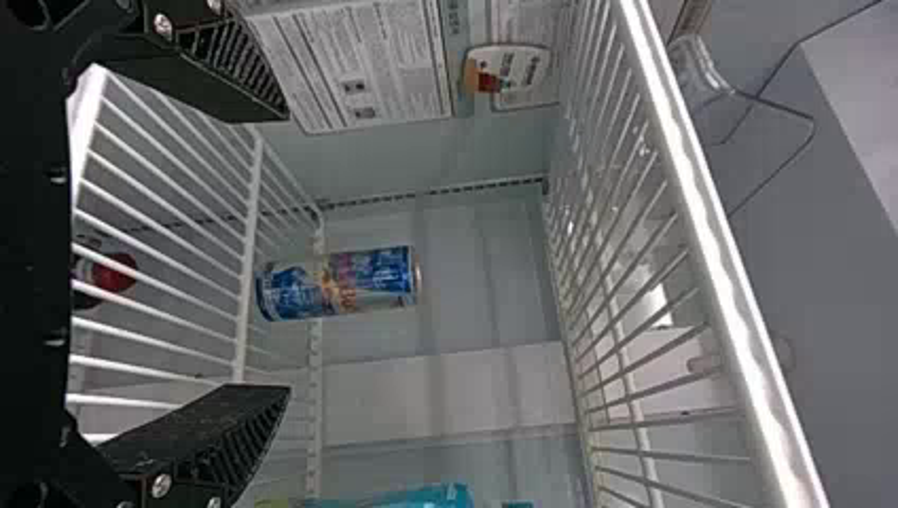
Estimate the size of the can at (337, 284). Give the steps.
True size ≈ 13.2 cm
Edges: (258, 293), (418, 275)
Size in pixels = sqrt((418 - 258)^2 + (293 - 275)^2) = 161 px
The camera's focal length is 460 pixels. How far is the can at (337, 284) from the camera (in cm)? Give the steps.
Distance from the camera = focal length * true size / size in pixels = 460 * 13.2 / 161 = 37.7 cm
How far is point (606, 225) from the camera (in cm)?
32.3
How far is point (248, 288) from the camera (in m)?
0.364
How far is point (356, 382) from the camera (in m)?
0.497
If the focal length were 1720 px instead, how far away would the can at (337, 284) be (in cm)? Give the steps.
Distance from the camera = focal length * true size / size in pixels = 1720 * 13.2 / 161 = 141.0 cm
